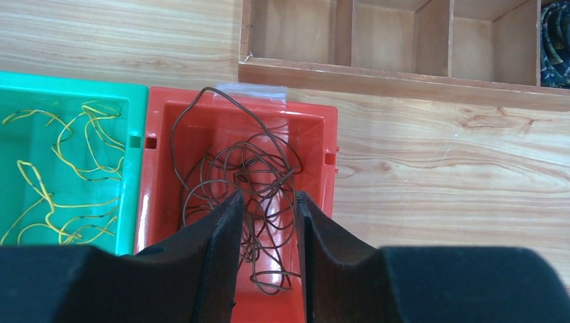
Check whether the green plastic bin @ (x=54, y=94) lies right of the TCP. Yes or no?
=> No
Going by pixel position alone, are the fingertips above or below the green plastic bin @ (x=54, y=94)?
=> Below
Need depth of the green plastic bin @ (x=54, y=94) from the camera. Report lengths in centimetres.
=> 16.9
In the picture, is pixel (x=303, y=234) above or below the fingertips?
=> Below
